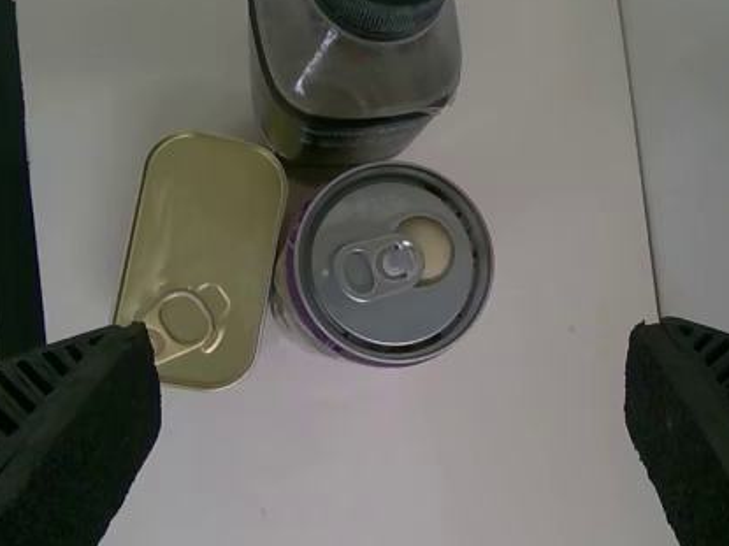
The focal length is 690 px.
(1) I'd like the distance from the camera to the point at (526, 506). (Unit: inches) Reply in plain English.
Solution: The point at (526, 506) is at a depth of 13.3 inches.
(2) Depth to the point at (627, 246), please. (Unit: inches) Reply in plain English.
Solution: The point at (627, 246) appears at a camera distance of 14.3 inches.
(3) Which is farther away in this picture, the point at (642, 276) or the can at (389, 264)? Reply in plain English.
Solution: Between the point at (642, 276) and the can at (389, 264), the greater distance from the camera belongs to the point at (642, 276).
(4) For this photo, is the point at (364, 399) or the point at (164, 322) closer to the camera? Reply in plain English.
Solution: The nearer to the camera, of the point at (364, 399) and the point at (164, 322), is the point at (164, 322).
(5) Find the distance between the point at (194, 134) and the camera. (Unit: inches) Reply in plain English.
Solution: Looking through the camera, the point at (194, 134) is about 11.2 inches away.
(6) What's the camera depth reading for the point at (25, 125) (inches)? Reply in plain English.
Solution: The z-distance from the camera to the point at (25, 125) is 12.6 inches.
